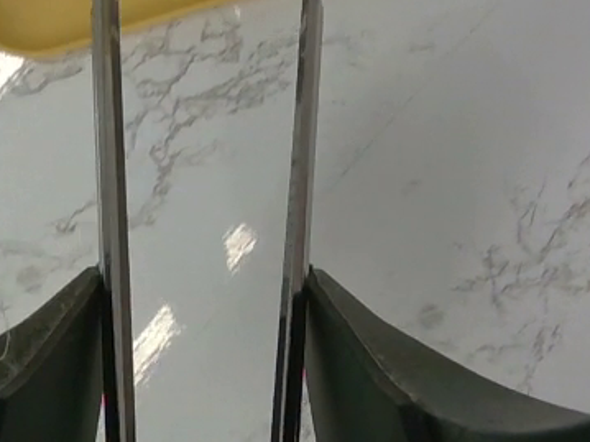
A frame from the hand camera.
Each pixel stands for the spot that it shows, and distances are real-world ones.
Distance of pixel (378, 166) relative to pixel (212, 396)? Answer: About 5.4 inches
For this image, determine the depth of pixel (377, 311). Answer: About 12.7 inches
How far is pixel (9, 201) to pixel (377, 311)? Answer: About 7.2 inches
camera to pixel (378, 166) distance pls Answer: About 12.2 inches
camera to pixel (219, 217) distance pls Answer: About 11.8 inches
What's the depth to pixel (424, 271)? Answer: About 12.7 inches
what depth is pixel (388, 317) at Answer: About 12.8 inches
